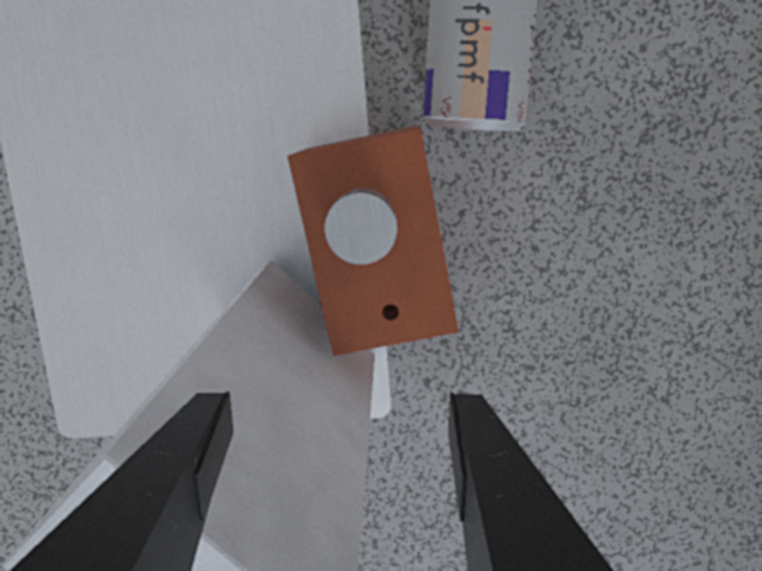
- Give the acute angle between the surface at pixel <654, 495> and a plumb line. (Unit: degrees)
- roughly 90 degrees
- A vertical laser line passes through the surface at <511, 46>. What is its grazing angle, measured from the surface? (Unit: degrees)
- roughly 61 degrees
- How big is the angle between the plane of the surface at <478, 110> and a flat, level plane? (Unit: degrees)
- roughly 2 degrees
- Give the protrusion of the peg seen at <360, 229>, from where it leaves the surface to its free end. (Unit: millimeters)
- roughly 21 mm
